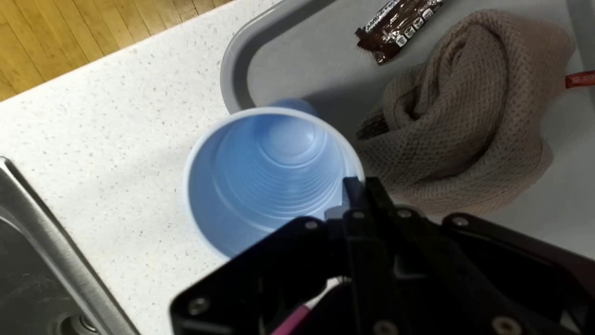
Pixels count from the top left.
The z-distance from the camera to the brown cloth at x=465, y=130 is 0.232 meters.
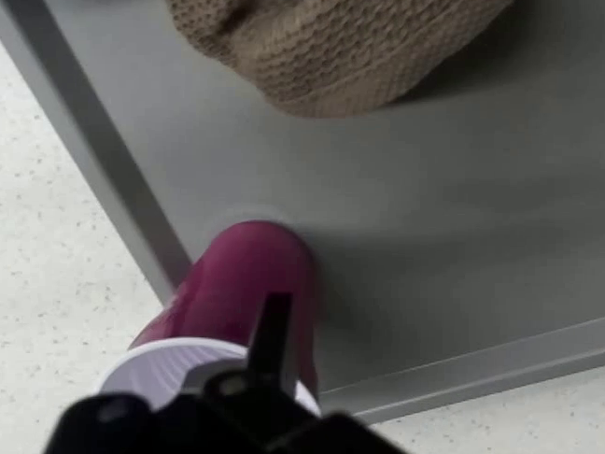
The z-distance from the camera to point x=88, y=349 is 0.412 meters.
